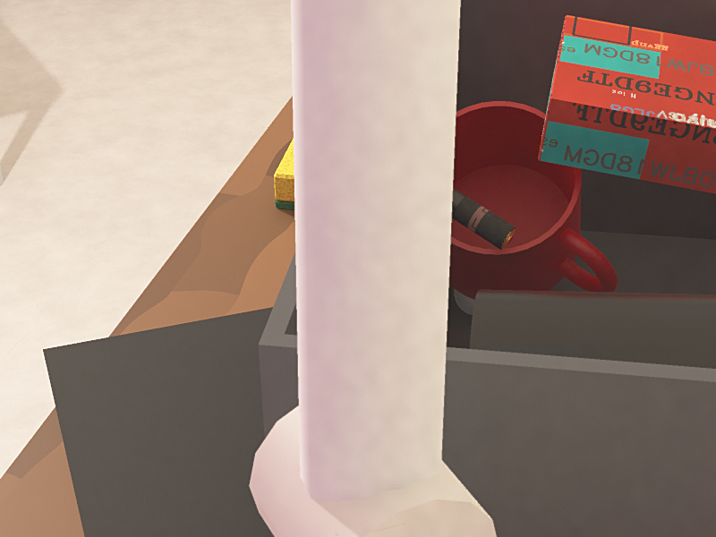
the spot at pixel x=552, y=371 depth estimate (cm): 58.0
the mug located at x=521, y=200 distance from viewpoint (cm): 90.4
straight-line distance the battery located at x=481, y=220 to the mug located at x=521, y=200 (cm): 10.5
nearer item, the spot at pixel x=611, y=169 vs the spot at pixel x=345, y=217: spot at pixel x=345, y=217
